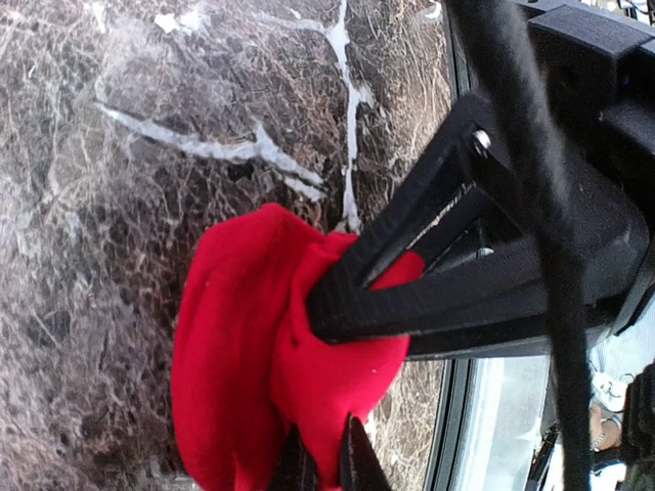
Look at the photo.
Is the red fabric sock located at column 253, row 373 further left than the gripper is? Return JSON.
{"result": true}
